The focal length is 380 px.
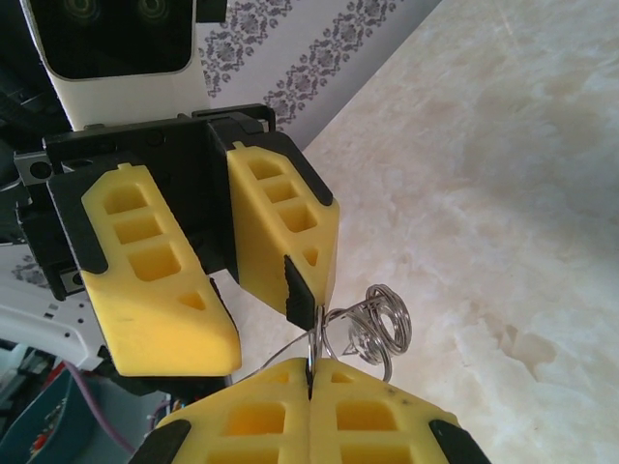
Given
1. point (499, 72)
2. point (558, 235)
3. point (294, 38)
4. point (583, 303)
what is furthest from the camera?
point (294, 38)

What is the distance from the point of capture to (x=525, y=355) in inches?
10.85

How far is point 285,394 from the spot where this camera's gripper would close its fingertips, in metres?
0.022

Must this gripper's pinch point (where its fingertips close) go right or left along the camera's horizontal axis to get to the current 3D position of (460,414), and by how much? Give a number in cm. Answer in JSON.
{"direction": "right", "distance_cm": 11.3}

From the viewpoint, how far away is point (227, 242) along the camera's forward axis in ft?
0.513

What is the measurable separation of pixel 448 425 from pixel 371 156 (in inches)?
20.03

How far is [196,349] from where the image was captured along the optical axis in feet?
0.294

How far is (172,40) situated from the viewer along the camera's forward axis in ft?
0.410

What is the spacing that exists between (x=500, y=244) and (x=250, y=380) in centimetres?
31.7

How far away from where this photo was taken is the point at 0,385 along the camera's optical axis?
108.4cm

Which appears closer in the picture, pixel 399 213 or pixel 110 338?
pixel 110 338

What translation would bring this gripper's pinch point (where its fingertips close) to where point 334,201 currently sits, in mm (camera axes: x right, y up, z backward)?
(7, 47, -30)

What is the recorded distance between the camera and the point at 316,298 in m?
0.101

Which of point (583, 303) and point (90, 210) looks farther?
point (583, 303)

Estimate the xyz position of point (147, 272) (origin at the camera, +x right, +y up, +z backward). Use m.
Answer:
(-0.042, -0.009, -0.097)

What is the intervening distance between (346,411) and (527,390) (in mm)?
252

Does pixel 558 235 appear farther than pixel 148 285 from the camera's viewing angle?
Yes

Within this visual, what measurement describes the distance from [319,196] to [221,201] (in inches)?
1.75

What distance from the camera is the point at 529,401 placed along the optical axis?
259 mm

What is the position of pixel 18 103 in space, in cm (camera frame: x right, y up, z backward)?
(-13.1, 6.0, -16.9)

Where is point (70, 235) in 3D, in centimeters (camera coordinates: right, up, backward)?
(-5.9, 0.0, -9.3)

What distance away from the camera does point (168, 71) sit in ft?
0.440

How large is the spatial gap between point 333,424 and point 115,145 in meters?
0.113

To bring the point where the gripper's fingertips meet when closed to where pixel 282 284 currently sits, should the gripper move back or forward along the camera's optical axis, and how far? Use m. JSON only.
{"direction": "forward", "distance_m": 0.022}

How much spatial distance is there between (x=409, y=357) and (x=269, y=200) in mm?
269

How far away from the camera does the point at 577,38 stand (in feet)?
1.326

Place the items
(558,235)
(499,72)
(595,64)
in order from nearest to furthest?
(558,235), (595,64), (499,72)
